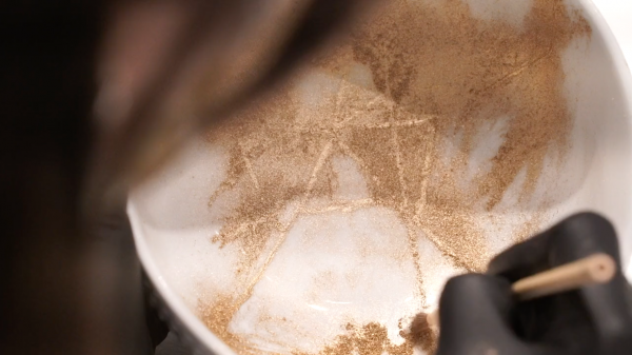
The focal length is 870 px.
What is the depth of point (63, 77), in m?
0.276
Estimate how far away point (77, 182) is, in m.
0.290
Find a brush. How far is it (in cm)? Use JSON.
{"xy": [541, 284], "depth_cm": 29.5}
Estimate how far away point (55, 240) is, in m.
0.284
